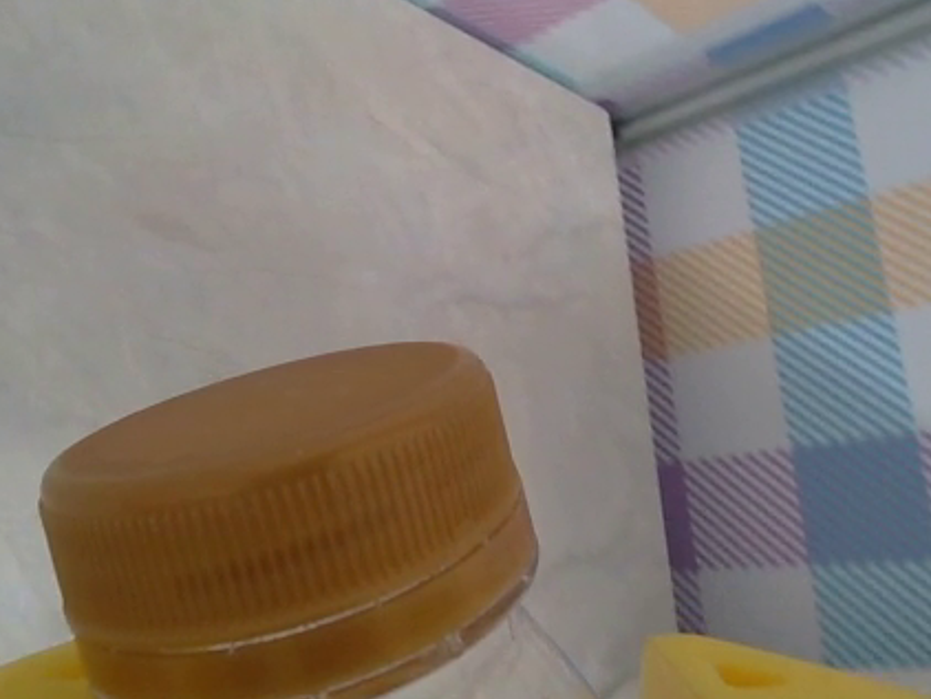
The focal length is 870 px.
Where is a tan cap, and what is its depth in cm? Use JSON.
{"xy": [294, 530], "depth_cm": 6.3}
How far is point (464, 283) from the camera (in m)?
0.520
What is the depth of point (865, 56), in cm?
62.8
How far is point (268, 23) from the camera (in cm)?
44.3
